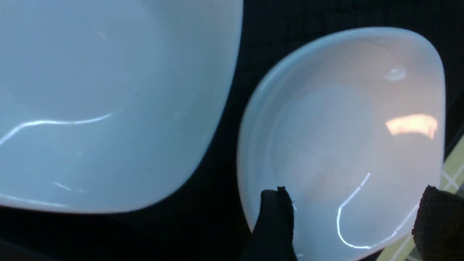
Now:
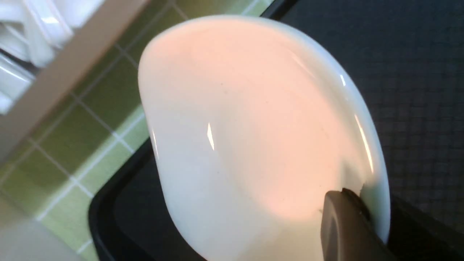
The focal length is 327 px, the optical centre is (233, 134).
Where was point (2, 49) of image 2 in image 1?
out of view
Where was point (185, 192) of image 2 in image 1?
out of view
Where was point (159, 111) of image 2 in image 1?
out of view
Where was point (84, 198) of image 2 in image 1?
out of view
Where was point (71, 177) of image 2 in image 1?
out of view
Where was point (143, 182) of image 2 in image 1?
out of view
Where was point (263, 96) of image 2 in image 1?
out of view
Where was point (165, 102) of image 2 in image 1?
out of view
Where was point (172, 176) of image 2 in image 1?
out of view
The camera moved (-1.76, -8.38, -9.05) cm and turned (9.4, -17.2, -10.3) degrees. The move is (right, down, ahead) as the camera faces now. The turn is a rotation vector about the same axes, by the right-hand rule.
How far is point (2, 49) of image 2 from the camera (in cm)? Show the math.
Same point in image 1: out of view, so can't triangulate
Depth by eye: about 20.4 cm
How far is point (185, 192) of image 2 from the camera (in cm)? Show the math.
Same point in image 1: out of view, so can't triangulate
Depth by eye: about 17.2 cm
